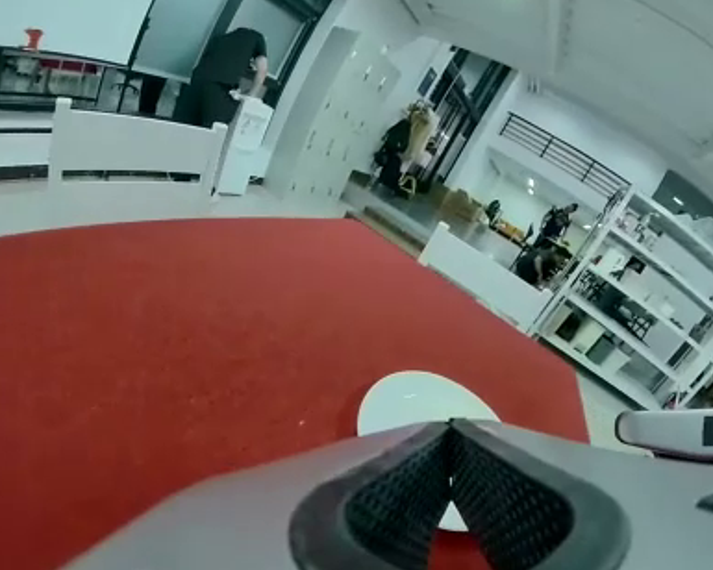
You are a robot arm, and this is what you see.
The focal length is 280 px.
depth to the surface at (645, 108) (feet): 5
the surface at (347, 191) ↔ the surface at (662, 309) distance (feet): 13
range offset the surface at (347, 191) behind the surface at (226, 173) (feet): 4
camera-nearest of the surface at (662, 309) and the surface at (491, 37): surface at (662, 309)
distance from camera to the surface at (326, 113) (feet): 9
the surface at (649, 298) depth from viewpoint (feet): 6
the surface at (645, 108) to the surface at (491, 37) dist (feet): 7
